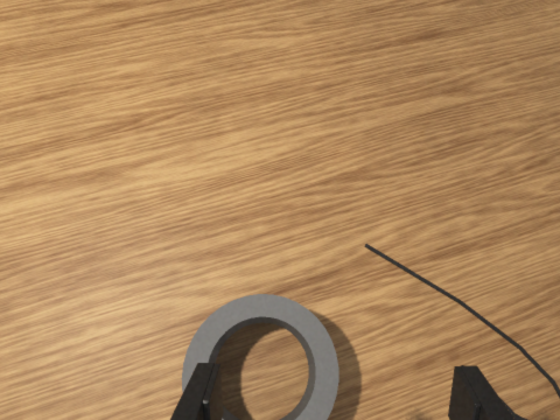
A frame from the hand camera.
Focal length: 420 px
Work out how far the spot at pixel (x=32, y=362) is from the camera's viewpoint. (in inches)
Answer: The camera is 13.3 inches from the spot at pixel (x=32, y=362).
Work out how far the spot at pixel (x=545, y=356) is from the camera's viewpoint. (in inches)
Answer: The camera is 13.8 inches from the spot at pixel (x=545, y=356).
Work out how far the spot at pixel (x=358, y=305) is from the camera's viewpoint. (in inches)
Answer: The camera is 14.2 inches from the spot at pixel (x=358, y=305).
